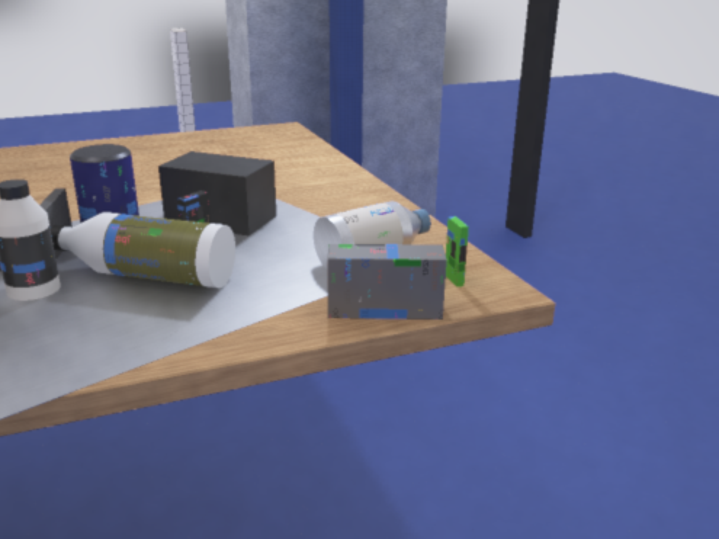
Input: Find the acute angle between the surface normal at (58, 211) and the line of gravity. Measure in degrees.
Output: 90
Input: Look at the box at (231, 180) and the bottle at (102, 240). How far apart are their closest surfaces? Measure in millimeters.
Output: 110
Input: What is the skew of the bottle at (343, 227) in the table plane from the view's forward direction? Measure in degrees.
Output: 55
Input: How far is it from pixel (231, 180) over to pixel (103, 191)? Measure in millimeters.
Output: 156
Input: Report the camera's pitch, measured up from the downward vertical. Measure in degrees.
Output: 66
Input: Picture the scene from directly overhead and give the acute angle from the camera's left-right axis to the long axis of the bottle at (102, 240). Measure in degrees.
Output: 15
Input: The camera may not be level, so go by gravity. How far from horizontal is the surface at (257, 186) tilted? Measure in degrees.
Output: 90
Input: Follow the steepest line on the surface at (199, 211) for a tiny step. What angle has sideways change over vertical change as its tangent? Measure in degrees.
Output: 0
